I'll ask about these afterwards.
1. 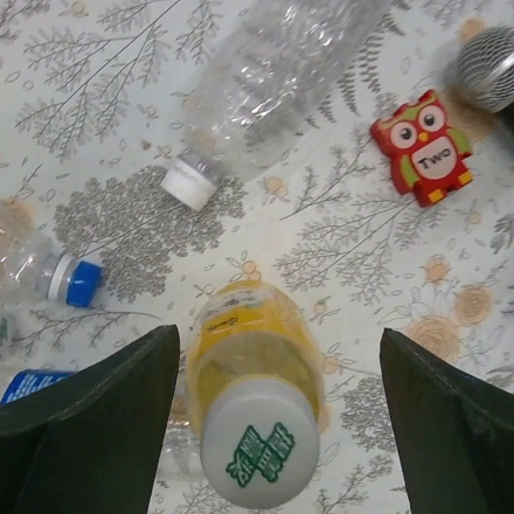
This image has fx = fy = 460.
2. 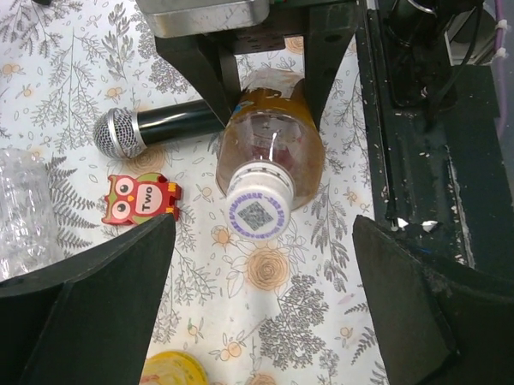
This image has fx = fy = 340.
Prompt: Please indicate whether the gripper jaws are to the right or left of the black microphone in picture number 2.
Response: Right.

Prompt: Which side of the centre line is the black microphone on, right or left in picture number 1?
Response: Right.

